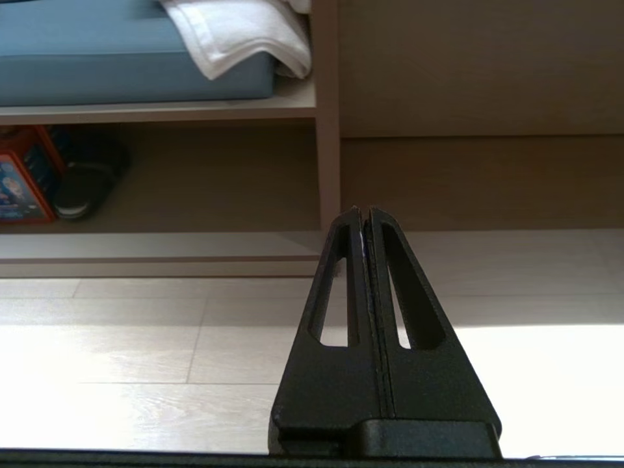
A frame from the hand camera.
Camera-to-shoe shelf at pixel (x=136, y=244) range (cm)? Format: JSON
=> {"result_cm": 94.5}
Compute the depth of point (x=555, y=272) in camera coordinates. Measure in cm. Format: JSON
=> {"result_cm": 91.8}
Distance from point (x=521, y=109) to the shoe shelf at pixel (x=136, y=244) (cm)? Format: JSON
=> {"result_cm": 105.7}
